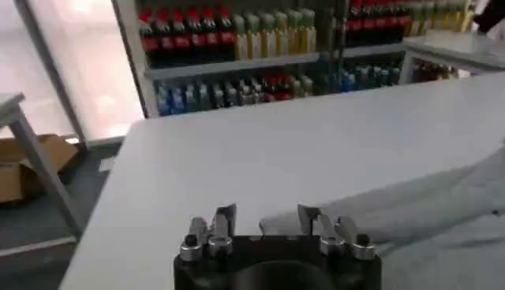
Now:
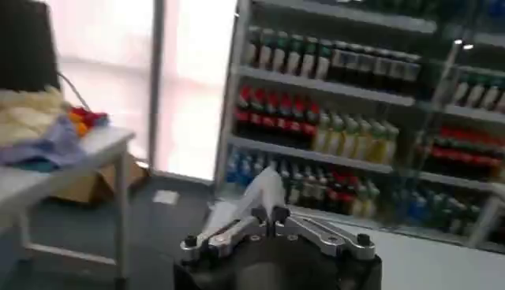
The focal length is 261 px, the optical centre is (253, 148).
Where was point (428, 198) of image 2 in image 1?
[357, 73]
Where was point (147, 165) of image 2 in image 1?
[79, 140]
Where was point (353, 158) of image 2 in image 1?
[280, 55]
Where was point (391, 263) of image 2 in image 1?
[321, 118]
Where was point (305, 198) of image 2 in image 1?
hidden
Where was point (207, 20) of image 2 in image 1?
out of view
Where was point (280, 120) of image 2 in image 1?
[194, 37]
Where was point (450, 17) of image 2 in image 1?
out of view
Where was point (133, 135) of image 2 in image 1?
[23, 97]
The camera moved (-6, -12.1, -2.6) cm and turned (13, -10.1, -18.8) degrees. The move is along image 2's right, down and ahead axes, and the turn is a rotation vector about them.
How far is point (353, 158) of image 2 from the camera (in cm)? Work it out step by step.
Same point in image 1: (280, 55)
Lens distortion: small
Without the rotation = (280, 55) rotated by (-13, 10.1, 18.8) degrees = (344, 135)
Shift in y = 135 - 158 = -23 px
Pixels from centre = 135 - 148 = -13 px
Depth = (focal length * move down - pixels from centre * move ahead) / shift = (261 * (-12.1) - (-13) * (-2.6)) / (-23) = (-3158.1 - 33.8) / (-23) = -3191.9 / (-23) = 138.8 cm
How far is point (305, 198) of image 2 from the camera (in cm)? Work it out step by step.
Same point in image 1: hidden, so can't triangulate
Estimated depth: about 145.3 cm
